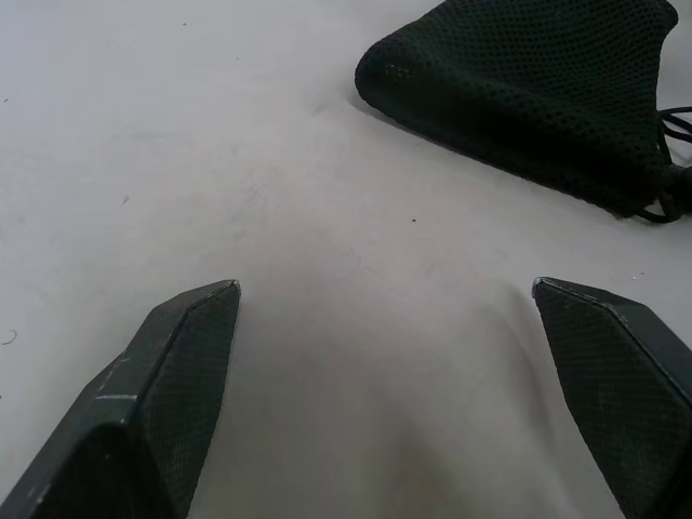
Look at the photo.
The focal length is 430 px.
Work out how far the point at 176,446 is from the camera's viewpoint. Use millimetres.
About 66 mm

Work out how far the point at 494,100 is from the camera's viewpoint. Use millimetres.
About 130 mm

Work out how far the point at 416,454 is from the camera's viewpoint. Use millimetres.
About 90 mm

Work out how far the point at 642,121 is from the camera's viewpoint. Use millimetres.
About 139 mm

